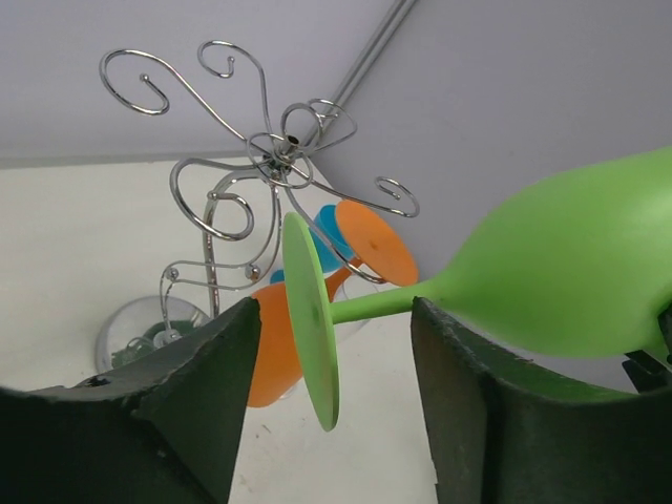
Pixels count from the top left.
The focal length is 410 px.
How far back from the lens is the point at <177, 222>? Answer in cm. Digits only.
64.6
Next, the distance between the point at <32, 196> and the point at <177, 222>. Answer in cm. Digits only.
18.9
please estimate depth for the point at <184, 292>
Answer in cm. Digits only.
57.4
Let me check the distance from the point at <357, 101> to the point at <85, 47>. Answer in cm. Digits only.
56.2
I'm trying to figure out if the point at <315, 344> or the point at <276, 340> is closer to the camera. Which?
point at <315, 344>
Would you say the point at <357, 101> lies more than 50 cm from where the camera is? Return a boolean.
True
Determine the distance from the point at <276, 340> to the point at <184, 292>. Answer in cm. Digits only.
32.4
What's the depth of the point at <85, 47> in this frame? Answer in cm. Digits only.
51.5
